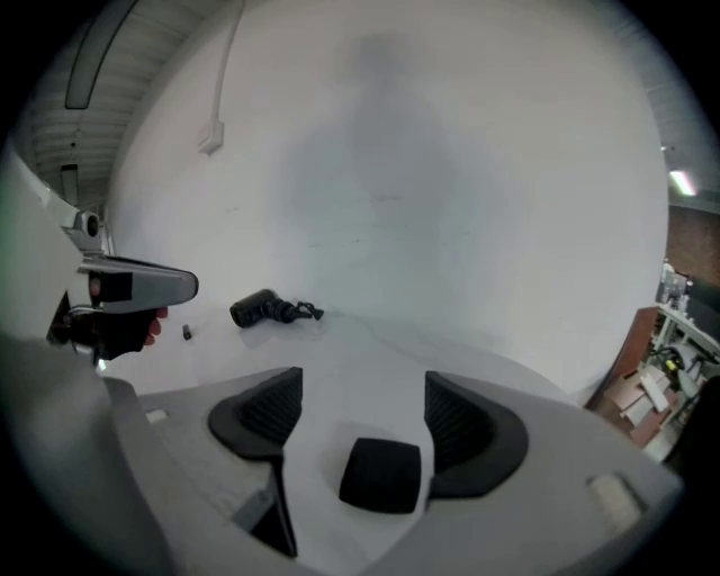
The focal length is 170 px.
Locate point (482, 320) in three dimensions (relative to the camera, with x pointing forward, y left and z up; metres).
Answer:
(0.366, -0.298, -0.078)

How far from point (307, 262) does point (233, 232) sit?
274 mm

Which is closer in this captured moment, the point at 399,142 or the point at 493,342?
the point at 399,142

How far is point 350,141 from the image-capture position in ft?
0.97

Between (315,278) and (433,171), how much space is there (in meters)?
0.36

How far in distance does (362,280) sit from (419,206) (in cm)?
20.6

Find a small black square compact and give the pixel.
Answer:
(381, 476)

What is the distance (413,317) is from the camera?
0.40m

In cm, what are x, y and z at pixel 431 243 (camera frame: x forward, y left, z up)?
(33.9, -14.8, 9.5)

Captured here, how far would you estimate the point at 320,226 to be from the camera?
14.85 inches

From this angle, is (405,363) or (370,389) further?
(405,363)

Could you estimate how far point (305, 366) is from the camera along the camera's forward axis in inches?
10.67

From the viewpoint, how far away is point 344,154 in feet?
1.01

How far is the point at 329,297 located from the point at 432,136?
17.23 inches

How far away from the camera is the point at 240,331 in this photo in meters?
0.38

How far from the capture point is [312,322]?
40.8 centimetres

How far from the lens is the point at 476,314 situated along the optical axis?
365 millimetres

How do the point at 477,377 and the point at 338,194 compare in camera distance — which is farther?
the point at 338,194
